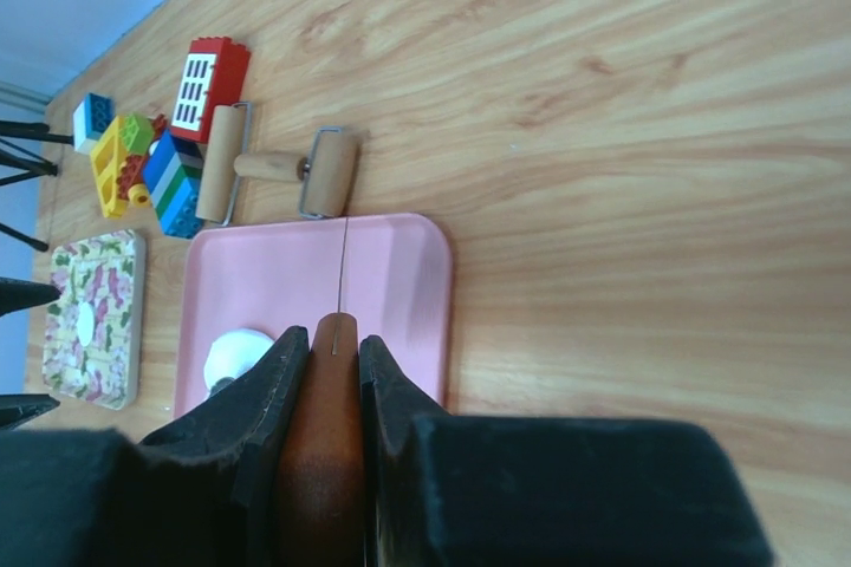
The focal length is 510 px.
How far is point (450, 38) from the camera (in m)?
0.333
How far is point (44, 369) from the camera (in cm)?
78.3
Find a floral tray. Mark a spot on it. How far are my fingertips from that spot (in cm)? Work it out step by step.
Where the fingertips would meet: at (335, 342), depth ≈ 14.9 cm
Floral tray: at (97, 265), depth ≈ 69.0 cm
Ahead = object depth − fingertip depth = 69.0 − 14.9 = 54.1 cm
Right of the fingertips ≈ -34.7 cm
Down from the fingertips ≈ -3.9 cm
Straight-line distance = √(ahead² + right² + down²) = √(54.1² + (-34.7)² + (-3.9)²) = 64.4 cm
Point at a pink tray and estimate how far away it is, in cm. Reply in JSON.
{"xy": [261, 286], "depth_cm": 44.1}
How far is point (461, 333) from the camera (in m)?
0.308
